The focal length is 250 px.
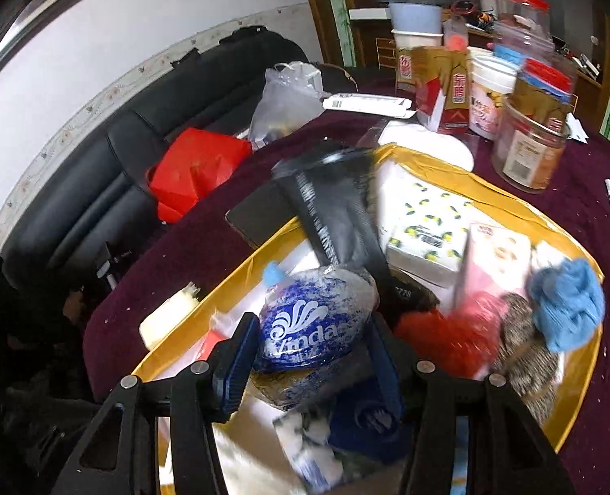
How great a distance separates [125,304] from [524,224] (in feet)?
1.243

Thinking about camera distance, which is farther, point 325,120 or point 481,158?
point 325,120

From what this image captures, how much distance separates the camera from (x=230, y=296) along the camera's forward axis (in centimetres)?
16.6

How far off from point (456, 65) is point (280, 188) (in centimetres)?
24.8

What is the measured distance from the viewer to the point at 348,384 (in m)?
0.116

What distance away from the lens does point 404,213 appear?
174 mm

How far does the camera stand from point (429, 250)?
0.151 meters

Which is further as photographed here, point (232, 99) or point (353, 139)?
point (232, 99)

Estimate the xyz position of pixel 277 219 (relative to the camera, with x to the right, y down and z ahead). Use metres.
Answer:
(-0.025, -0.025, 0.225)

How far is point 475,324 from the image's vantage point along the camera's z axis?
107 millimetres

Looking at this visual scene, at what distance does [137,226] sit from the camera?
2.590ft

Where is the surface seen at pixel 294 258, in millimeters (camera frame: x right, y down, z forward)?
(-8, 8, 189)

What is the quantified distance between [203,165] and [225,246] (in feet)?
1.676

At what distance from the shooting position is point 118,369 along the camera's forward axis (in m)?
0.172

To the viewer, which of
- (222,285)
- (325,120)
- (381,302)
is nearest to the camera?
(381,302)

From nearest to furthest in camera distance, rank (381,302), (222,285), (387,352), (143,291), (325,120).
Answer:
(387,352)
(381,302)
(222,285)
(143,291)
(325,120)

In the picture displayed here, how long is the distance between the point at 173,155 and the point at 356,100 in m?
0.625

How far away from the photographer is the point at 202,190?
616 millimetres

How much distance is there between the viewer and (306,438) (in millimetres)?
104

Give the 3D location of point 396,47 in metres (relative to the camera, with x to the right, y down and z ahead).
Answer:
(0.120, -0.270, 0.242)

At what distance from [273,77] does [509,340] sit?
0.853 meters

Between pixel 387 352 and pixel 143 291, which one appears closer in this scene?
pixel 387 352

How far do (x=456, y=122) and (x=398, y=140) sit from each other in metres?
0.085
